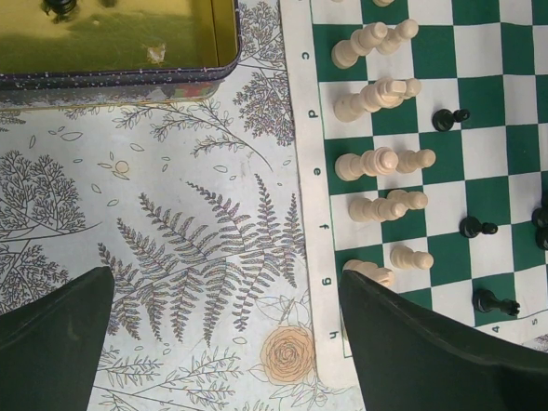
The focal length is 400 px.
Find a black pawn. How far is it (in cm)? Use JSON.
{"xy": [447, 118], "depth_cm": 27.6}
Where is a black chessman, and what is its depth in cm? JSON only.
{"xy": [487, 302], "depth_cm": 28.9}
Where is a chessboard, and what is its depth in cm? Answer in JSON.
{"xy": [496, 62], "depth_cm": 29.3}
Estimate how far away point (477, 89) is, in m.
0.290
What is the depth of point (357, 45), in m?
0.235
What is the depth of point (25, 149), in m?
0.218
